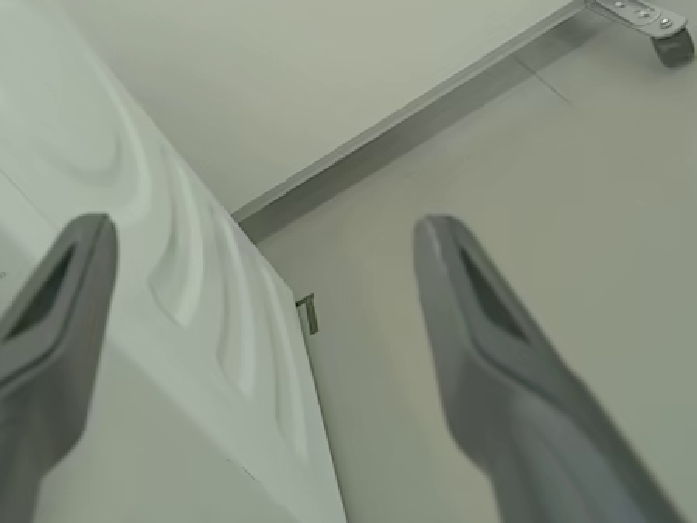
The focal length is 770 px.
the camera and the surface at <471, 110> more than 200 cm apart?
no
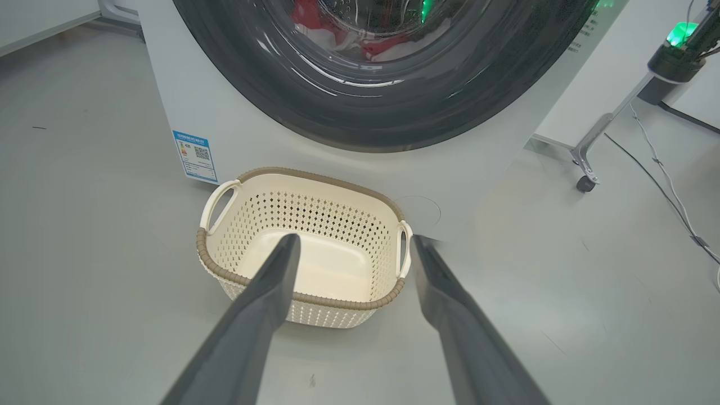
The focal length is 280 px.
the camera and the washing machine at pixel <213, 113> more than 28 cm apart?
yes
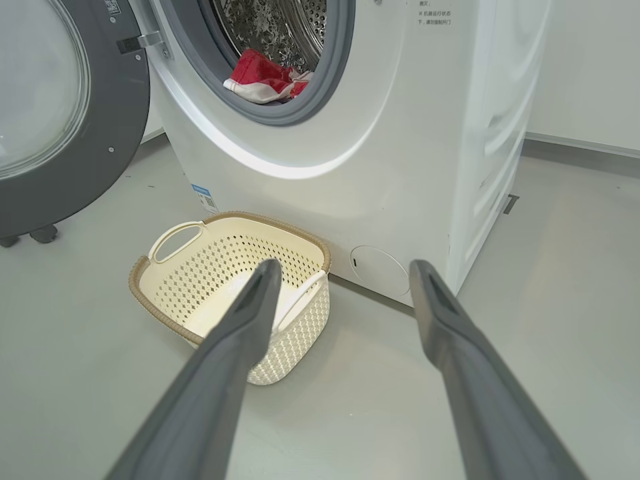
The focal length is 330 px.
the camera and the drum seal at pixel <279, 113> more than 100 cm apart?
no
